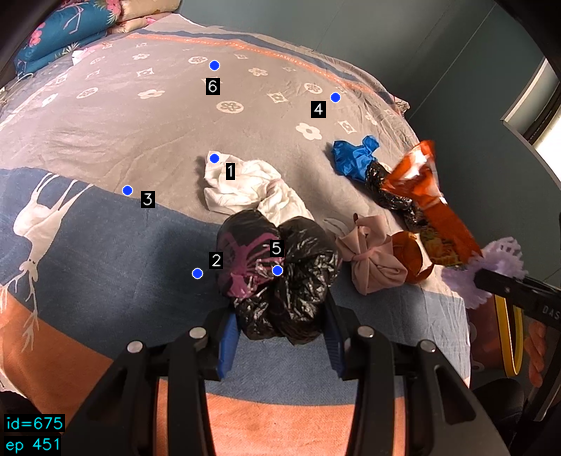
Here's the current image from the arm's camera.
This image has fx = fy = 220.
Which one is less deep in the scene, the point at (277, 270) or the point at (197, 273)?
the point at (277, 270)

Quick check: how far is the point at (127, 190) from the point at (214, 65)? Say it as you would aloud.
thirty-nine centimetres

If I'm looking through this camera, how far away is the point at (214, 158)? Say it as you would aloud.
twenty centimetres

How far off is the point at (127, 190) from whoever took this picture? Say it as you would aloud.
sixteen centimetres

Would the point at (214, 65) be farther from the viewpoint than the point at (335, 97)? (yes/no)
no

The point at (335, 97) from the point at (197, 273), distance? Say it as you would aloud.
forty-nine centimetres

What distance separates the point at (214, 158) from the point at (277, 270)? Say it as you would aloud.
fifteen centimetres

